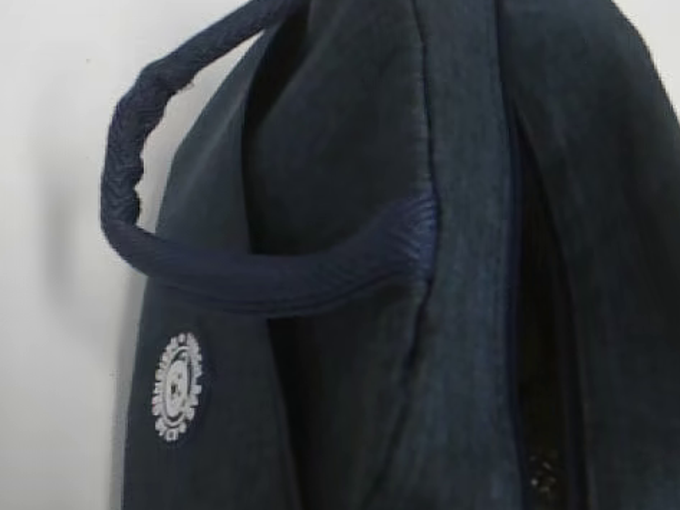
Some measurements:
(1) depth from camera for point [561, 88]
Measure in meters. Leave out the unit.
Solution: 0.201
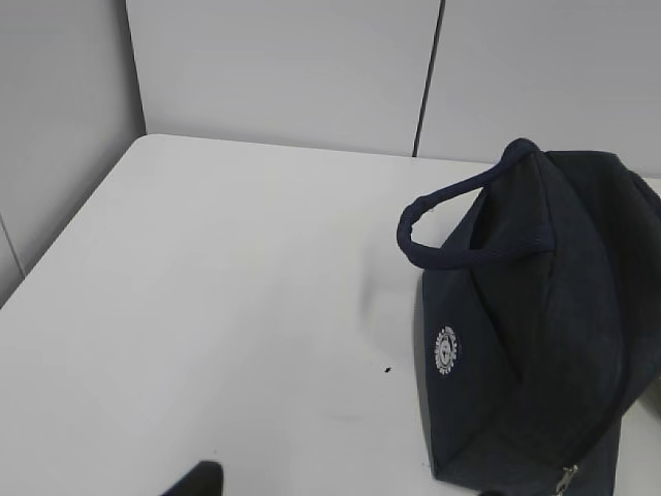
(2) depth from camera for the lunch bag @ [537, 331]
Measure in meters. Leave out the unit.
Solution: 0.308
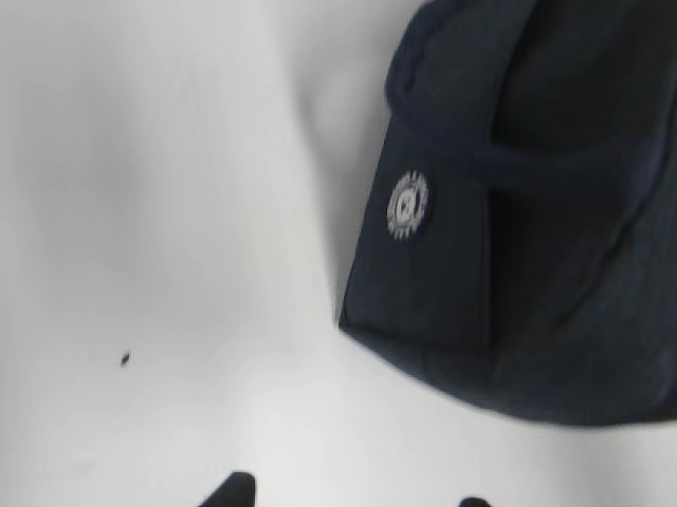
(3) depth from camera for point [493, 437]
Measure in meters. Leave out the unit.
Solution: 0.373
